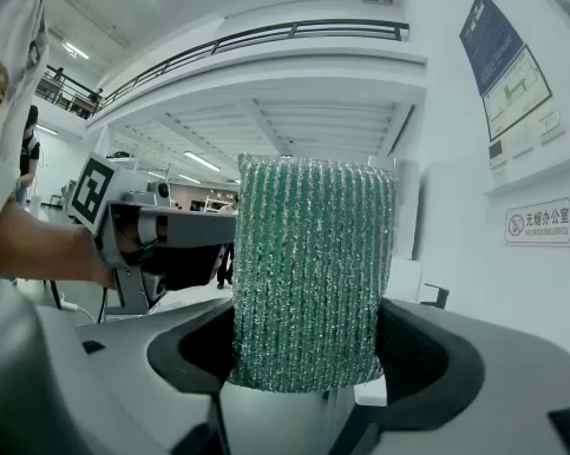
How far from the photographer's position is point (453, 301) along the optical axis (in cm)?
53.5

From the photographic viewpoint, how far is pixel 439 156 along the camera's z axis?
0.801m

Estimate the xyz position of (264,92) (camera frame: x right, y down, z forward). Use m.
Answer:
(-0.240, -1.379, 1.544)

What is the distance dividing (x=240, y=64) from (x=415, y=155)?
1.977 meters

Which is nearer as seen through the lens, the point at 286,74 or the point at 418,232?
the point at 418,232

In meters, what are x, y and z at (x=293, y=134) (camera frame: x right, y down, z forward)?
(0.113, -1.529, 2.708)

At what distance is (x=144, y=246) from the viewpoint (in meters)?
0.144

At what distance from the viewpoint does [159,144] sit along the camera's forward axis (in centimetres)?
361.7

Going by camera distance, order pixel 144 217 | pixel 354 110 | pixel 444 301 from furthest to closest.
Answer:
pixel 354 110
pixel 444 301
pixel 144 217

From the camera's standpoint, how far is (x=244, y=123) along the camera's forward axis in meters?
2.492

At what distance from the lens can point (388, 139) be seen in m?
1.983

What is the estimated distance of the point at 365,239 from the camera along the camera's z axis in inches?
3.59

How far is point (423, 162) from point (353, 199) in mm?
1457

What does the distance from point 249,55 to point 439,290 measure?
2.314 meters

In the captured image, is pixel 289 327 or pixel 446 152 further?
pixel 446 152

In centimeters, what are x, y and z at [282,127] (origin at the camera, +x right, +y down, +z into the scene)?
(-6.4, -155.8, 254.4)

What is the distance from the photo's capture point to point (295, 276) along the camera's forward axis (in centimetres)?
9.6

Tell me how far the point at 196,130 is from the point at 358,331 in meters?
3.859

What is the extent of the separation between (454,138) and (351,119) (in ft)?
5.469

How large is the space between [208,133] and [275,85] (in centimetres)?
216.3

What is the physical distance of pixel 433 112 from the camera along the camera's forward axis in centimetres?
84.5

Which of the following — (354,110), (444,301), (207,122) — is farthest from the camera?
(207,122)

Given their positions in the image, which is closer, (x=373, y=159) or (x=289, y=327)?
(x=289, y=327)
